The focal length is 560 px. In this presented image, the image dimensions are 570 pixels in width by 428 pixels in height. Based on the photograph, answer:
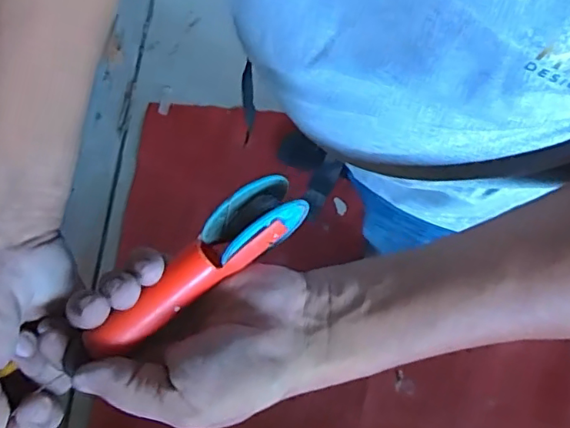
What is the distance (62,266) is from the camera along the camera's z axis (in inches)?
12.47

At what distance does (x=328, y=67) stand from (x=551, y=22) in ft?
0.450

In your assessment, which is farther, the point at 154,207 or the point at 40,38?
the point at 154,207

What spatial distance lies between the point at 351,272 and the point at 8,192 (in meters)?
0.186

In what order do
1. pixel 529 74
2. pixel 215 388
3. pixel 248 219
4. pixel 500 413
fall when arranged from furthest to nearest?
pixel 500 413
pixel 248 219
pixel 215 388
pixel 529 74

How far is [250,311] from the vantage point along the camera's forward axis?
286mm

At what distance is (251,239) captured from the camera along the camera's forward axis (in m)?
0.288

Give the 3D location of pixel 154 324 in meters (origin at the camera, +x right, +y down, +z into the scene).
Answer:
(-0.069, 0.058, 0.298)

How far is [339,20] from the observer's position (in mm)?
277

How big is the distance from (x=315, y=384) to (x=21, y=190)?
0.186m

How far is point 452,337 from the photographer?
0.287 metres

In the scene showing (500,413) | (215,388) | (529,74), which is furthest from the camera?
(500,413)

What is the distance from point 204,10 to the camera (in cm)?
140.9

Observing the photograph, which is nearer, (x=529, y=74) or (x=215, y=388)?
(x=529, y=74)

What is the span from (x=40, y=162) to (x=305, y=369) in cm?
18.3

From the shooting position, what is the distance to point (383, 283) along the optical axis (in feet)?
0.974

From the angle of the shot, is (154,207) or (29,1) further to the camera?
(154,207)

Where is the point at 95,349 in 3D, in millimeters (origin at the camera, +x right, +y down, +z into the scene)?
(-100, 71, 297)

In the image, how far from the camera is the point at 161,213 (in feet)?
4.435

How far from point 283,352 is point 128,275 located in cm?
8.9

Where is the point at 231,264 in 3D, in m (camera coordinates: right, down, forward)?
(-0.028, 0.027, 0.295)

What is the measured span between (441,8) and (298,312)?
16.0 centimetres

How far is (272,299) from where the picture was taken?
0.941 feet
